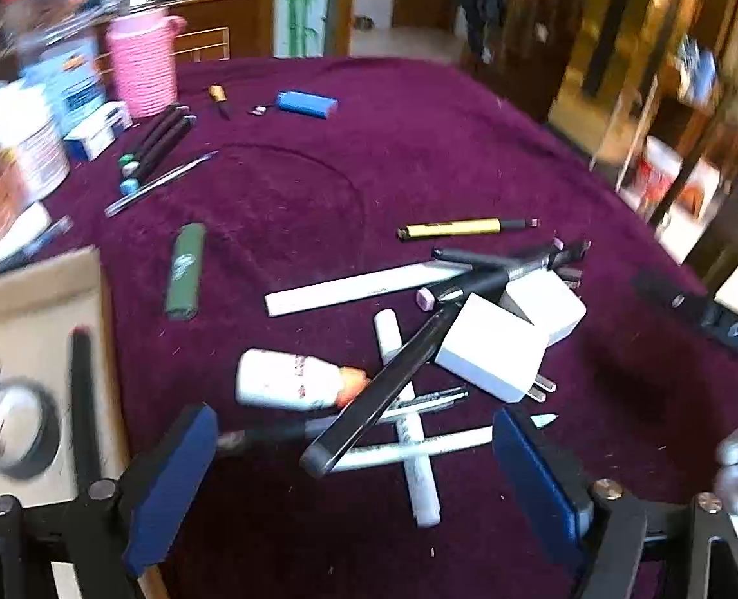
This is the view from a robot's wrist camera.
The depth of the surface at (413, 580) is 5.9 inches.
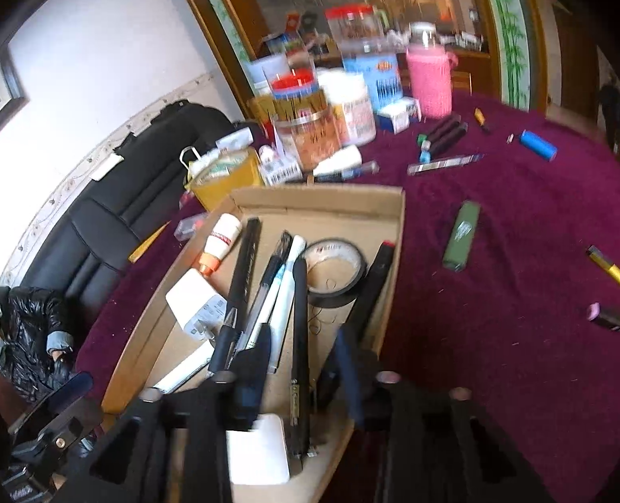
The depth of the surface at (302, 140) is 11.3 inches.
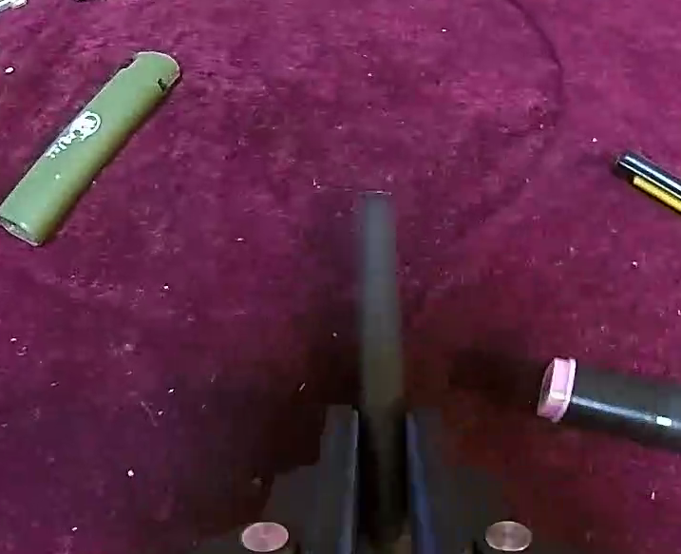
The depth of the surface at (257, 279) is 6.0 inches.
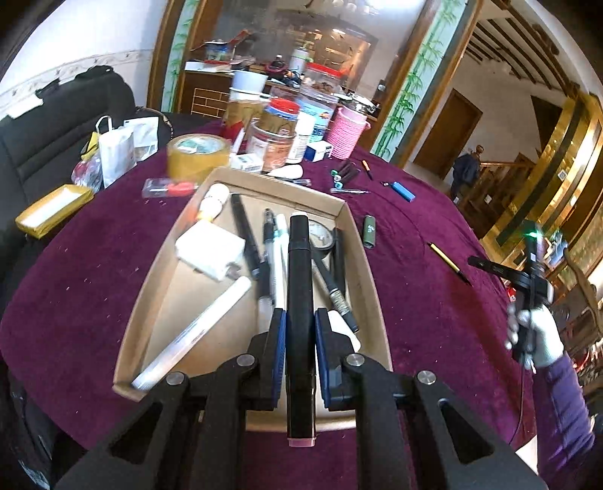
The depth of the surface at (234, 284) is 8.2 inches.
